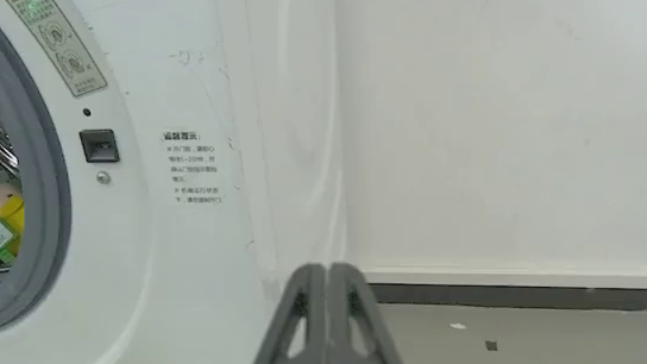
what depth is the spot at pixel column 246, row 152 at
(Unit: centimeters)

About 36.0 centimeters

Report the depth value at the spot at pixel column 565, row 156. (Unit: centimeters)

About 84.5 centimeters

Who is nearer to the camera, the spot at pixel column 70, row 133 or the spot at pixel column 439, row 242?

The spot at pixel column 70, row 133

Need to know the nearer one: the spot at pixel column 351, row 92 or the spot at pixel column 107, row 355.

The spot at pixel column 107, row 355

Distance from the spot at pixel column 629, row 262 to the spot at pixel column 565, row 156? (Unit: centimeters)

About 20.9 centimeters

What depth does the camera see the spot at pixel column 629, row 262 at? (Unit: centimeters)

About 89.2 centimeters

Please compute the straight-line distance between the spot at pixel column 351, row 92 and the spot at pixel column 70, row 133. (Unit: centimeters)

About 52.3 centimeters

